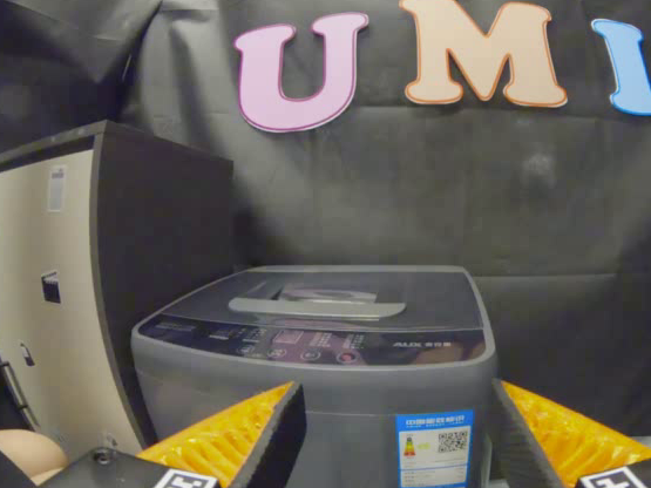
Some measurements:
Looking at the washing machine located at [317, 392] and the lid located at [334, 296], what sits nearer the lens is the washing machine.
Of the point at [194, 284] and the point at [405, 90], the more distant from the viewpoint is the point at [405, 90].
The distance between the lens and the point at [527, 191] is 26 inches.
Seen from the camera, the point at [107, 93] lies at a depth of 29 inches.
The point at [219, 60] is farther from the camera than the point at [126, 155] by 16 inches.
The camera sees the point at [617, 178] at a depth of 24 inches.
